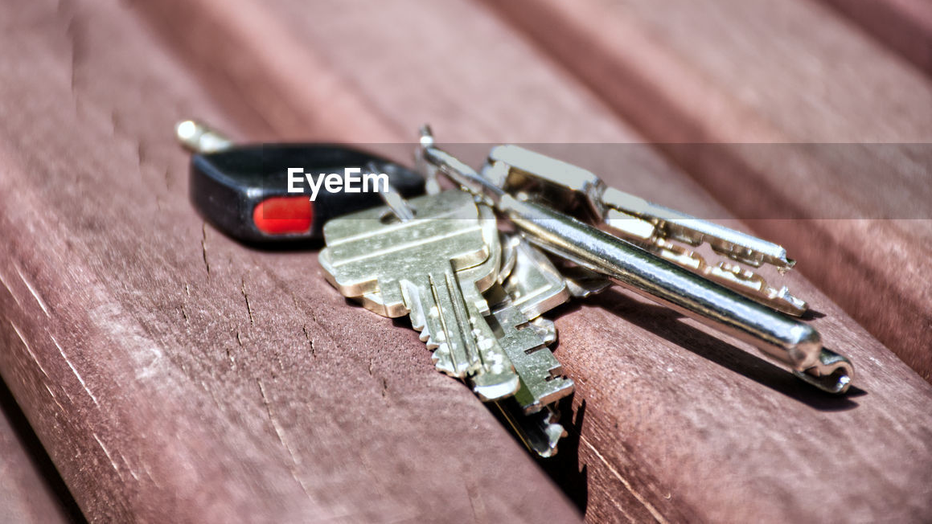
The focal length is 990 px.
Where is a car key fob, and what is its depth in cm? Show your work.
Location: (285, 186)
Edge pixels: (190, 182), (423, 190)
Size in pixels = √((423 − 190)² + (190 − 182)²) = 233 px
Physical size ≈ 4.6 cm
Distance from the camera = focal length × physical size ÷ size in pixels = 990 × 4.6 ÷ 233 = 19.5 cm
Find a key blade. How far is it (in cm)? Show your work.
Location: (695, 231)
Edge pixels: (601, 198), (794, 264)
Size in pixels = √((794 − 601)² + (264 − 198)²) = 204 px
Physical size ≈ 3.8 cm
Distance from the camera = focal length × physical size ÷ size in pixels = 990 × 3.8 ÷ 204 = 18.4 cm
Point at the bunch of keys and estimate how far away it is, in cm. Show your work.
Location: (523, 264)
Edge pixels: (194, 192), (847, 362)
Size in pixels = √((847 − 194)² + (362 − 192)²) = 675 px
Physical size ≈ 12.4 cm
Distance from the camera = focal length × physical size ÷ size in pixels = 990 × 12.4 ÷ 675 = 18.2 cm
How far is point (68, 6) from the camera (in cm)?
26.3
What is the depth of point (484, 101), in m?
0.242
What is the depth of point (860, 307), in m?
0.196
